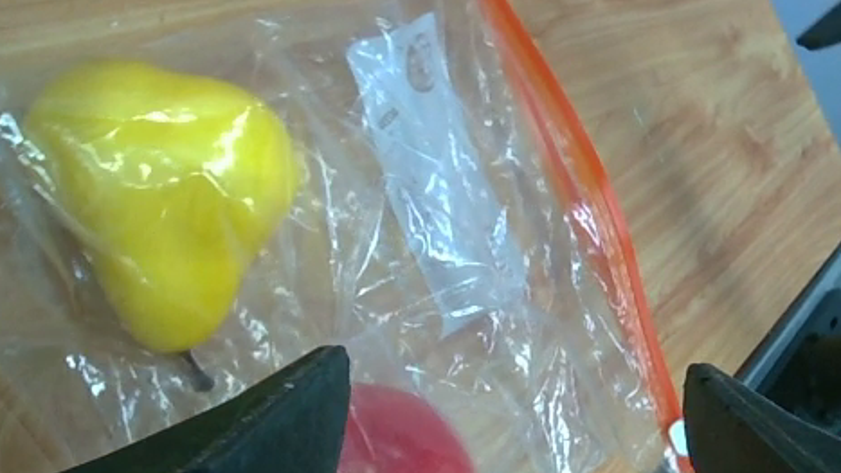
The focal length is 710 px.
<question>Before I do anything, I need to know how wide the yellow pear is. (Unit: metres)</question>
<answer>0.068 m</answer>
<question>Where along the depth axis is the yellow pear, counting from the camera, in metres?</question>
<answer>0.194 m</answer>
